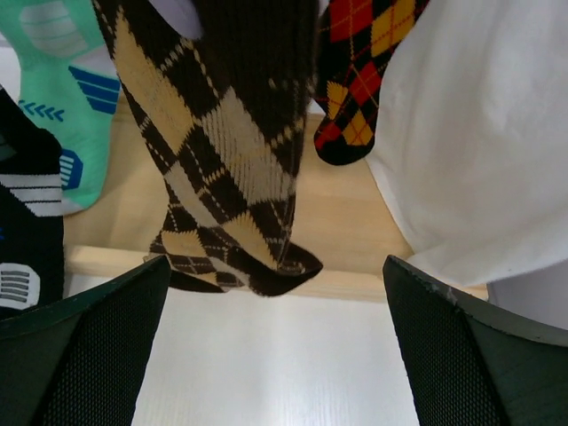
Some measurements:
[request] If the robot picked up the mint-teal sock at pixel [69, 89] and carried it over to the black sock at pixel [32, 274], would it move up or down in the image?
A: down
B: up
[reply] A
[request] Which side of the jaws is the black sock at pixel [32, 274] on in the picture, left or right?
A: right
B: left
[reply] B
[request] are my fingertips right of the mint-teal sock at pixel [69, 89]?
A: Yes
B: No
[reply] A
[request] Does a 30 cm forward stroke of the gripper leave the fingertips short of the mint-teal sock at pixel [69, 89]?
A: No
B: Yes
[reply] A
